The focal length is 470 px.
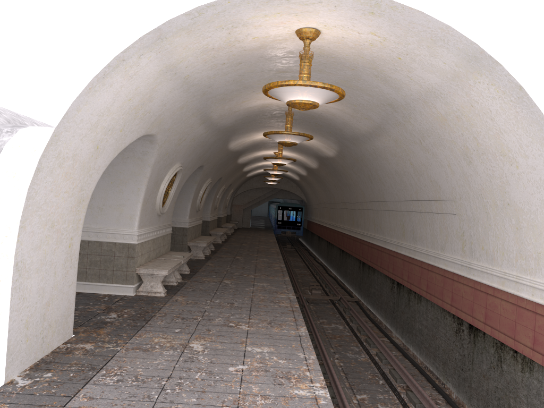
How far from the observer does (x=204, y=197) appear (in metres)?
16.9

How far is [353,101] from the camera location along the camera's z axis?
8.39 metres

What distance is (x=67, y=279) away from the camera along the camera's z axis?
19.0 feet

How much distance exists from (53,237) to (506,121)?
5.21 meters

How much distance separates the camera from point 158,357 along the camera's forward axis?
552cm

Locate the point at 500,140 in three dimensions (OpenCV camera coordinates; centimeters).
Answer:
(269, -75, 556)

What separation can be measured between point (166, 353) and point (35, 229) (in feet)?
6.95

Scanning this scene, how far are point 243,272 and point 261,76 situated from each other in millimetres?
6529

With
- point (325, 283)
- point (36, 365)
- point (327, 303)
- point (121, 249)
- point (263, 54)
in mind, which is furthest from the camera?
point (325, 283)

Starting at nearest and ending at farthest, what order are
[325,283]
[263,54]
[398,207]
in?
[263,54] → [398,207] → [325,283]

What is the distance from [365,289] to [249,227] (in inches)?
855

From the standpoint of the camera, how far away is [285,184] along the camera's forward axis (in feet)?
110

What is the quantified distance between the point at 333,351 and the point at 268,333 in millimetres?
3648

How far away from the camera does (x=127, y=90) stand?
5.35 meters

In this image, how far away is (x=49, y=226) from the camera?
16.8ft

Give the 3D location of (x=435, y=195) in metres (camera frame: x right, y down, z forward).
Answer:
(2.92, -0.15, 8.39)

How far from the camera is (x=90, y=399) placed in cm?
429

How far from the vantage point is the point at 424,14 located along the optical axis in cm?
458

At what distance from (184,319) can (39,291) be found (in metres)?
2.68

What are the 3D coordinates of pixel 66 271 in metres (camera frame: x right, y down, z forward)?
(-2.51, 0.82, 5.74)

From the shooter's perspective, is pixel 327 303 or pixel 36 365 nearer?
pixel 36 365

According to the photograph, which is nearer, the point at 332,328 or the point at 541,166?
the point at 541,166

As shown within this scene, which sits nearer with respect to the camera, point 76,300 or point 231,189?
point 76,300
